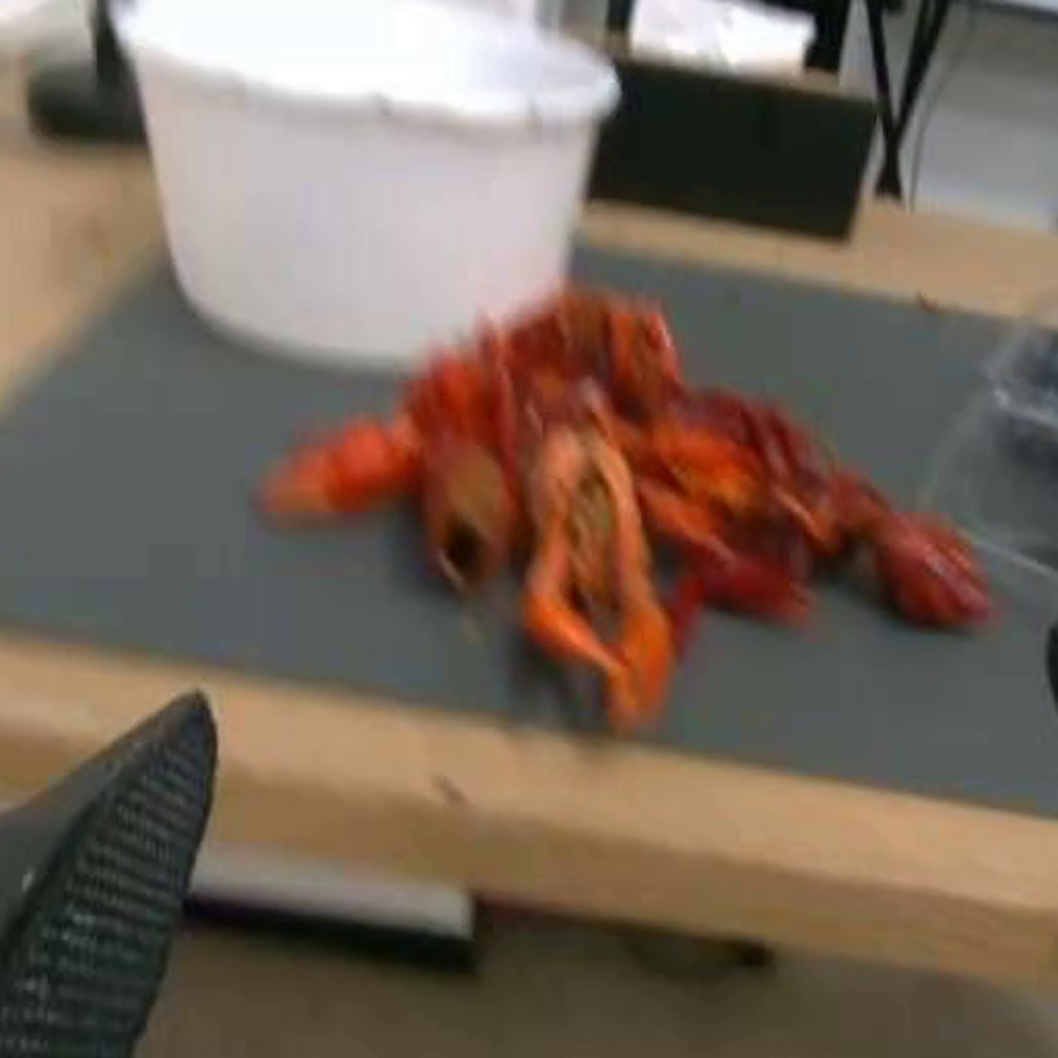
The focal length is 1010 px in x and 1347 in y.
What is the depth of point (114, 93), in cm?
64.4
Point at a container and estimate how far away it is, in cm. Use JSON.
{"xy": [374, 153], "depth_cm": 38.5}
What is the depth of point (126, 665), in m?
0.282
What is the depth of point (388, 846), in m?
0.265
